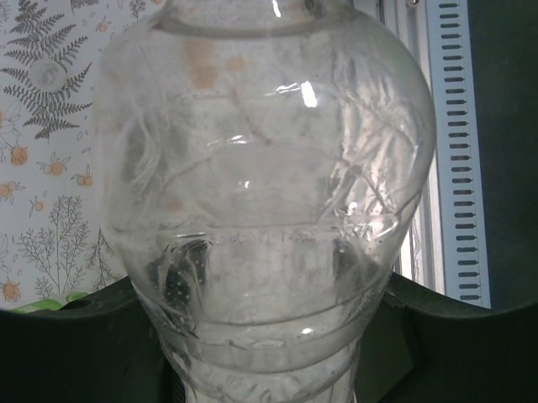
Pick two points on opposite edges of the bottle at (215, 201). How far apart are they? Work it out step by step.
True size ≈ 31.5 cm
Opposite edges: (98, 201), (418, 201)
Size in the image = 418 - 98 = 320 px
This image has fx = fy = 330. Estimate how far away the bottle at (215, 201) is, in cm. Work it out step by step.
Depth = focal length · true size / size in the image = 330 · 31.5 / 320 = 32.5 cm
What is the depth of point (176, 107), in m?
0.312
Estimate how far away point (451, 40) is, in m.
0.323
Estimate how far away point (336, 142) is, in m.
0.317
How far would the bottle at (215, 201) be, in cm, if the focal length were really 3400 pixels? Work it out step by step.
Depth = focal length · true size / size in the image = 3400 · 31.5 / 320 = 334.7 cm
